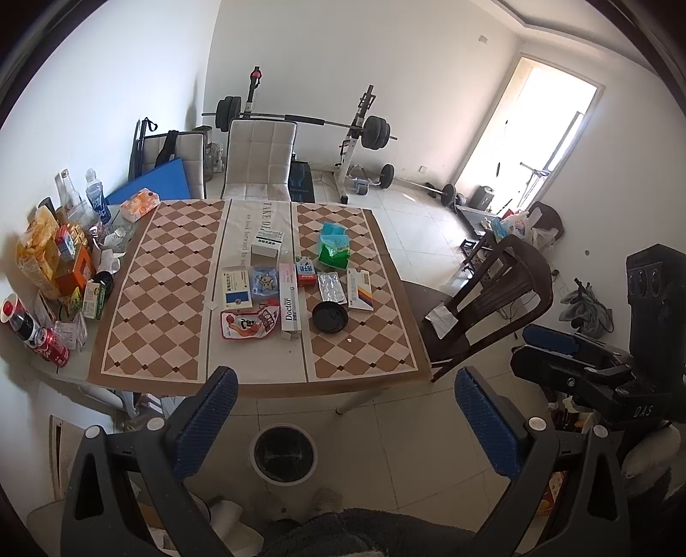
Input: What is the depth value of the bin at 284,453? [cm] Answer in a sentence.
Output: The bin at 284,453 appears at a camera distance of 95.0 cm.
Input: What's the distance from my viewpoint to pixel 421,231? [cm] Tell me briefly.
Output: The depth at pixel 421,231 is 239.1 cm.
Input: Report the depth value at pixel 178,232. [cm] Answer in a sentence.
Output: Relative to the camera, pixel 178,232 sits at a depth of 69.8 cm.
Input: How long would a straight line from the bin at 284,453 to pixel 300,358 be? [cm] Answer in a sentence.
Output: Between the bin at 284,453 and pixel 300,358, the distance is 66.6 cm.
Input: How far is pixel 383,338 from me, looking through this camera? [cm] Tell me briefly.
Output: Pixel 383,338 sits 68.2 cm from the camera.
Input: Which lies at the greater depth: pixel 300,358 or pixel 406,153? Answer in a sentence.
Output: Between pixel 300,358 and pixel 406,153, the object deeper in the scene is pixel 406,153.
